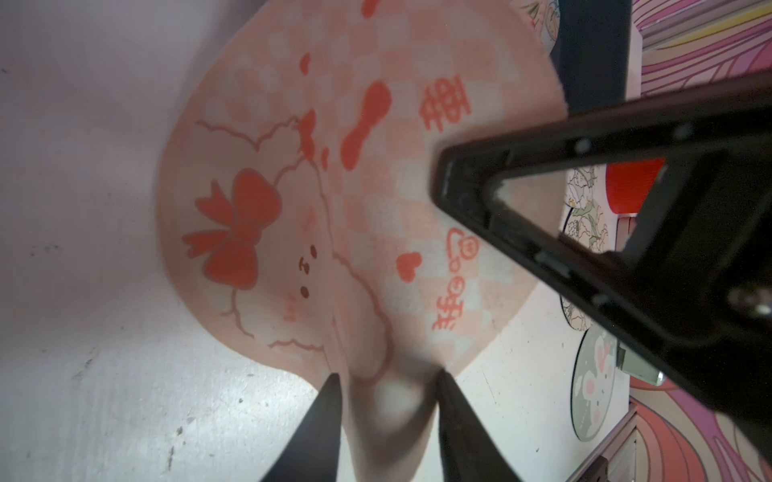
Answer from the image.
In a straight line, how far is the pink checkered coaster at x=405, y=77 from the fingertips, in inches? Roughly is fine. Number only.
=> 4
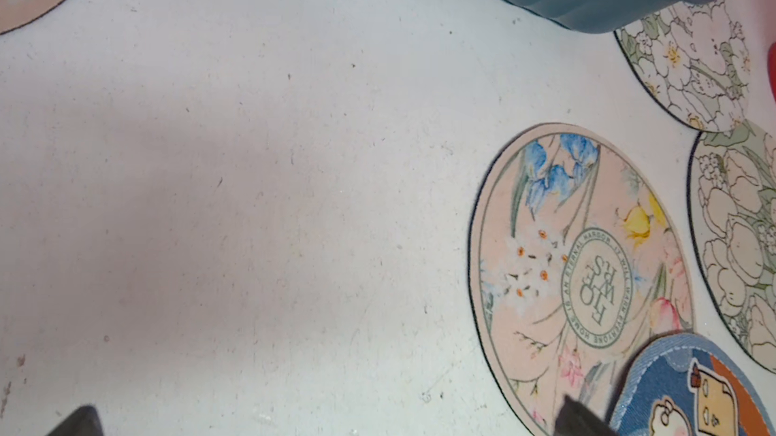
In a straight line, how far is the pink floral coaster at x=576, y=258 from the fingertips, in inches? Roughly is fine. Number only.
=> 9
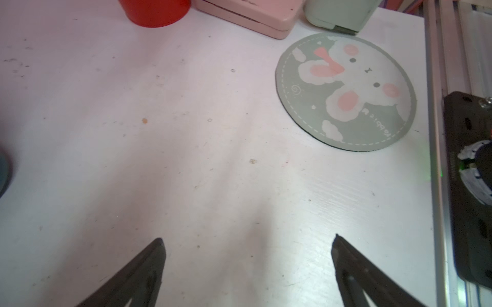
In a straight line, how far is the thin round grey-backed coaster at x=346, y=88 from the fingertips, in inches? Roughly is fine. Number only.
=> 9
